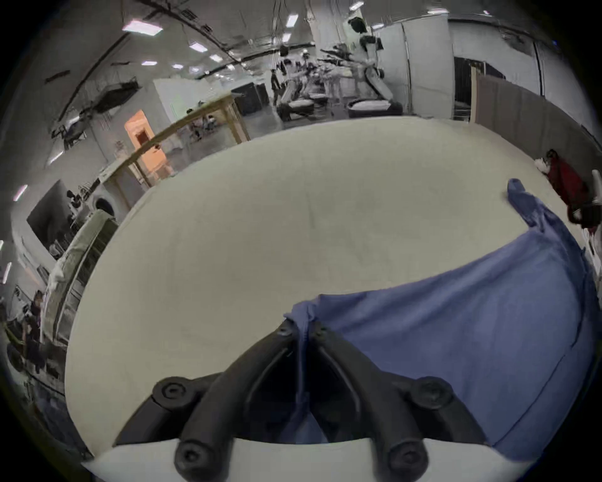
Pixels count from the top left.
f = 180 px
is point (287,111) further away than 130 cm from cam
Yes.

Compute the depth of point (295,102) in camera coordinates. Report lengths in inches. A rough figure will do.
Maybe 104 in.

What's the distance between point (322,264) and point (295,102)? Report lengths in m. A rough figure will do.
That's roughly 3.57 m.

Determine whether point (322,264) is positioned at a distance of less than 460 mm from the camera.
Yes.

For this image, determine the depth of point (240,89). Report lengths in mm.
Somewhere near 5057 mm.

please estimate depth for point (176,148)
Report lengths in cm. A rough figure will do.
Approximately 488 cm.

